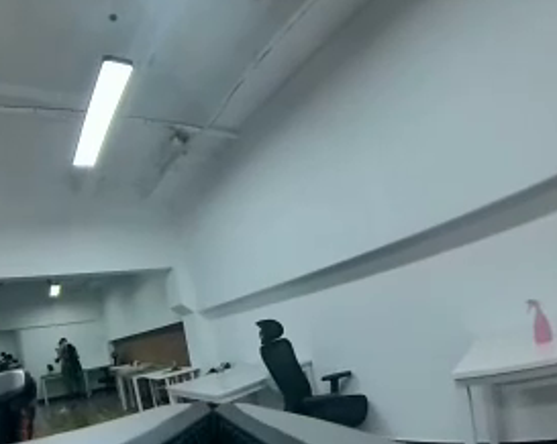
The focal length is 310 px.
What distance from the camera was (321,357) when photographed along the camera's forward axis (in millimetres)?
2510

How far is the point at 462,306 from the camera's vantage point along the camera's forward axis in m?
1.792

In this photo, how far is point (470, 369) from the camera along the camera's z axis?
120.3 cm

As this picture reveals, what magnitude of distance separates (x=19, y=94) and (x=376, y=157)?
118.07 inches

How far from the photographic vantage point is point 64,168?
10.236ft

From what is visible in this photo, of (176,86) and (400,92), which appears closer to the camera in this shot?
(400,92)

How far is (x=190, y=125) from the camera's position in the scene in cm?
285.7

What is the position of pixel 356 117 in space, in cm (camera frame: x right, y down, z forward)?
(56.7, -75.5, 222.1)

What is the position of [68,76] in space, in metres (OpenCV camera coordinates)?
(-1.729, -1.319, 2.149)

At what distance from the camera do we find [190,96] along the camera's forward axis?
2.827 meters

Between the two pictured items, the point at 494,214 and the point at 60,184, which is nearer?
the point at 494,214

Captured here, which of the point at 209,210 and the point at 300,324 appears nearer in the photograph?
the point at 300,324

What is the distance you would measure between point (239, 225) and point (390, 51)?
2.020 meters

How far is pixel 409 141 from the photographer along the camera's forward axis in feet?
6.364

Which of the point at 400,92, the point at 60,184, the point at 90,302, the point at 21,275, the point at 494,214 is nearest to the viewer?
the point at 494,214

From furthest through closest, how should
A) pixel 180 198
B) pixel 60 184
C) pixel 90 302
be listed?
pixel 90 302, pixel 180 198, pixel 60 184

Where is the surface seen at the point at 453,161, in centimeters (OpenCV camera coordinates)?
(102.4, -35.8, 174.3)

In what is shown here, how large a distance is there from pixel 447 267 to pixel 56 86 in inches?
131.91

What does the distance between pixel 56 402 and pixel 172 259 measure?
3.753 m

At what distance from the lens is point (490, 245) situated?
5.621ft

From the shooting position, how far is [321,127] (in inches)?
96.38

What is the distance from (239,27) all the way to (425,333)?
8.616ft

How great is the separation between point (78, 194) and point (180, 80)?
1996mm
